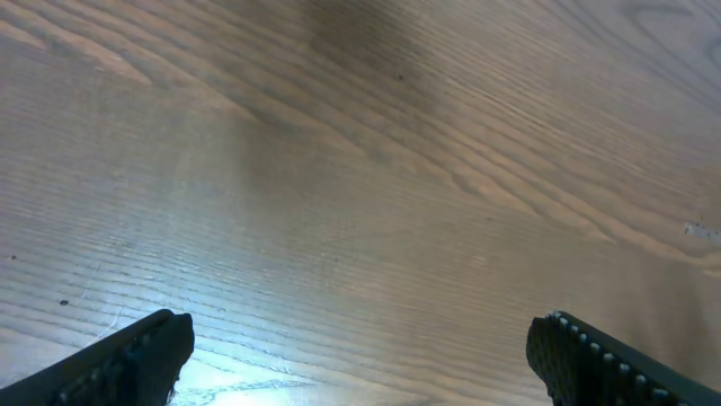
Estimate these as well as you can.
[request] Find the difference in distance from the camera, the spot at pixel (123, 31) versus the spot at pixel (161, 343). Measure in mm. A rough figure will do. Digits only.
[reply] 156
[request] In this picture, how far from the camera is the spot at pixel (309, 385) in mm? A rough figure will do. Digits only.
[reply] 281
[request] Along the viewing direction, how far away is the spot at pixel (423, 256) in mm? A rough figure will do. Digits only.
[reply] 311
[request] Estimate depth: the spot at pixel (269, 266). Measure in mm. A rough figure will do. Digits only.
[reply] 272
